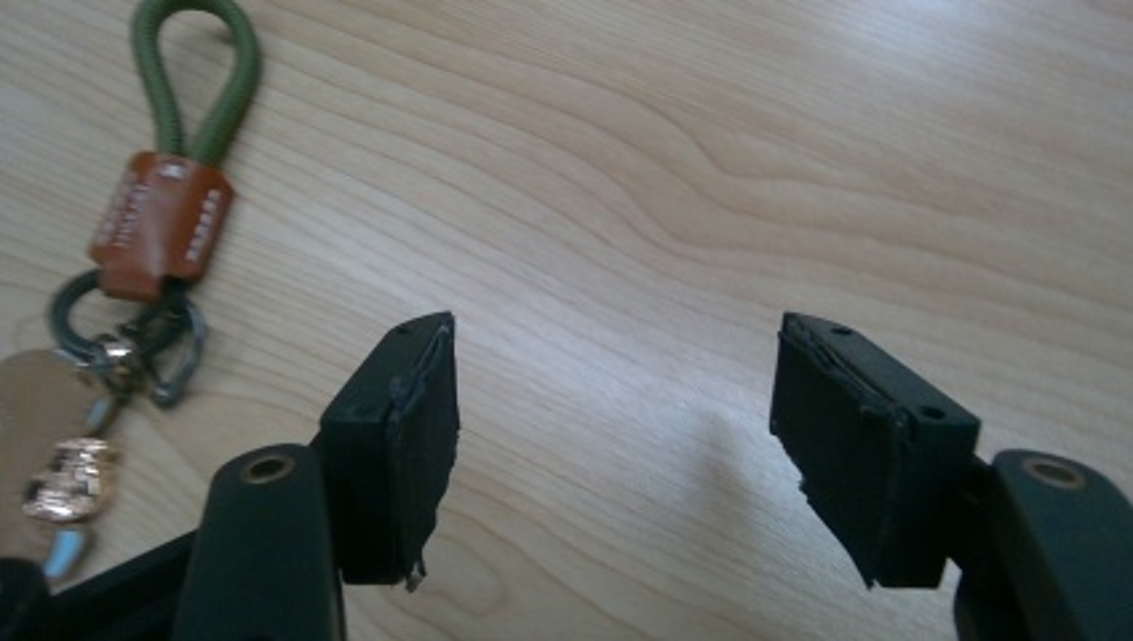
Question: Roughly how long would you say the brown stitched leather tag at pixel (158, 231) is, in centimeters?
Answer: ~3.9 centimeters

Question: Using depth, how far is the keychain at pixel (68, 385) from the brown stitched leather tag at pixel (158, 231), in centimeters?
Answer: ~4.4 centimeters

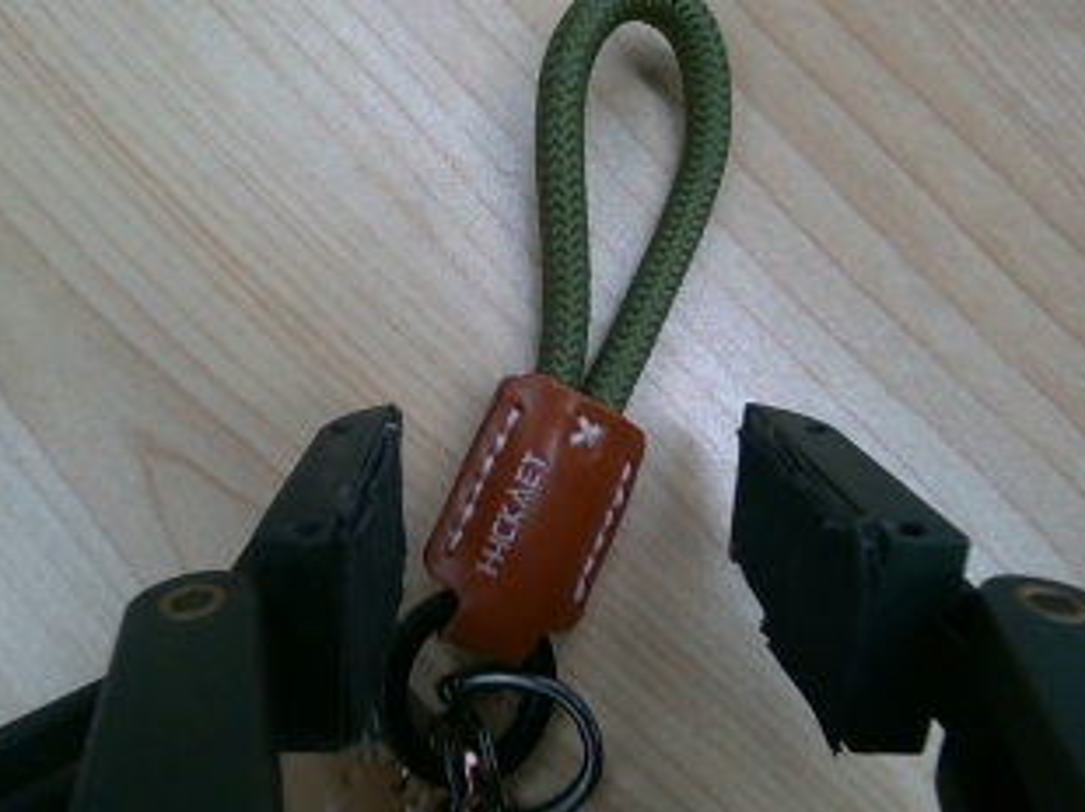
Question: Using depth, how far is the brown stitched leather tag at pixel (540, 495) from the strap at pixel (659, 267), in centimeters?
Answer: ~4.0 centimeters

